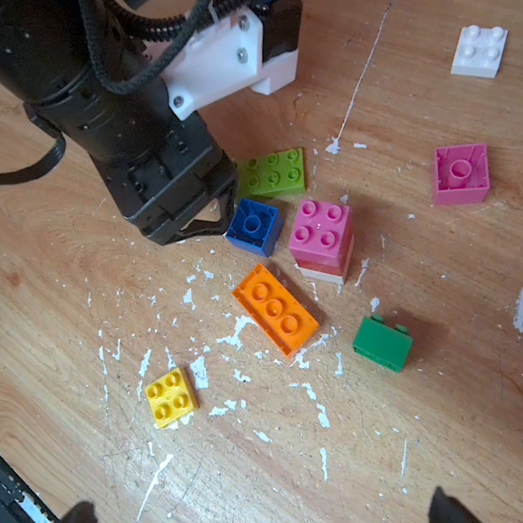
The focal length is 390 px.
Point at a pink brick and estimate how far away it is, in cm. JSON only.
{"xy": [459, 161], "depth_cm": 26.4}
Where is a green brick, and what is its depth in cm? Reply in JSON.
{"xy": [384, 344], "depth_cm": 24.0}
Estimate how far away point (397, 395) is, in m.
0.262
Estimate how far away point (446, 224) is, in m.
0.280
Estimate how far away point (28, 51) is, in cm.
16.8
